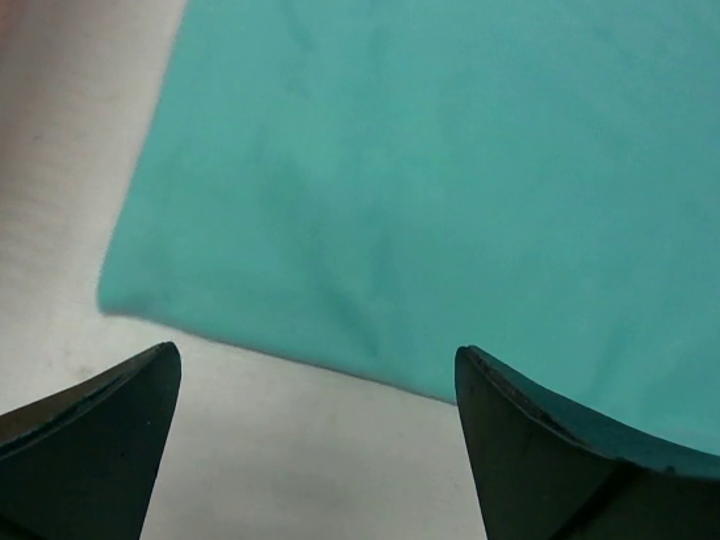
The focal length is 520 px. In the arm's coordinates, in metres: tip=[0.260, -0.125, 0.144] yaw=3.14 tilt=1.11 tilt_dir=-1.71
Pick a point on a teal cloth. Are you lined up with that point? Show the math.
Teal cloth: pixel (396, 171)
Spot straight below the gripper: (263, 376)
Offset right in the picture ≈ 0.074 m
Offset up in the picture ≈ 0.123 m
Picture right, in the arm's axes = (cos(yaw), sin(yaw)) = (cos(3.14), sin(3.14)) = (-1.000, 0.002)
Picture up, in the arm's axes = (-sin(yaw), cos(yaw)) = (-0.002, -1.000)
Move = offset right × picture right + offset up × picture up = 0.074 × (-1.000, 0.002) + 0.123 × (-0.002, -1.000) = (-0.074, -0.123) m
Target = tip + move = (0.260, -0.125) + (-0.074, -0.123) = (0.186, -0.248) m
Distance to move = √((-0.074)² + (-0.123)²) = 0.144 m
Lined up (within 0.02 m)? 0.144 ≥ 0.02, so no
